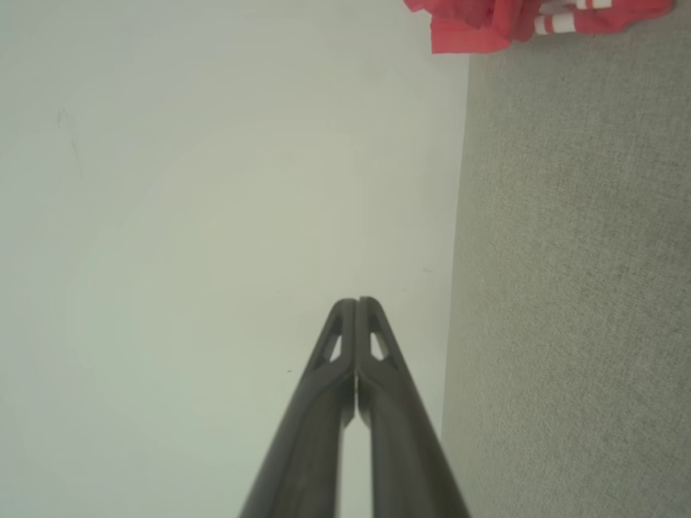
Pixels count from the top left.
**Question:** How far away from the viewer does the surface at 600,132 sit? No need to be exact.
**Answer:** ~20cm.

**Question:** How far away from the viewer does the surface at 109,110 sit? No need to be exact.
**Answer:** ~58cm.

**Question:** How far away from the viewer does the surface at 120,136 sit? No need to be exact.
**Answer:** ~59cm.

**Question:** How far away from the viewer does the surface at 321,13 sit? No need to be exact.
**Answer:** ~54cm.

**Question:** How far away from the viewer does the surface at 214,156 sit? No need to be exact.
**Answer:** ~60cm.

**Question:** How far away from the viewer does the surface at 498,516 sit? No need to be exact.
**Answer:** ~29cm.

